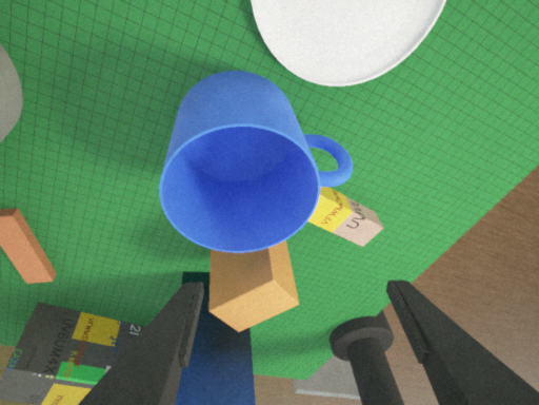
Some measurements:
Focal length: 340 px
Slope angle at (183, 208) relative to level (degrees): 89 deg
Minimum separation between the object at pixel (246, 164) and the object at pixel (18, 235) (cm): 16 cm
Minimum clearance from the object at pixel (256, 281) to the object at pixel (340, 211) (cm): 3 cm
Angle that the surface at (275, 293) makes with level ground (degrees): 0 deg
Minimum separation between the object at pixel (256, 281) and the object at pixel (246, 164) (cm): 3 cm
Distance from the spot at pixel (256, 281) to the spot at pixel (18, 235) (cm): 22 cm
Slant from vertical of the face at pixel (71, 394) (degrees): 90 deg
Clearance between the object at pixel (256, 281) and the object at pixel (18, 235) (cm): 16 cm
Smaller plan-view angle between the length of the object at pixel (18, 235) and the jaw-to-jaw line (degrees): 90 deg
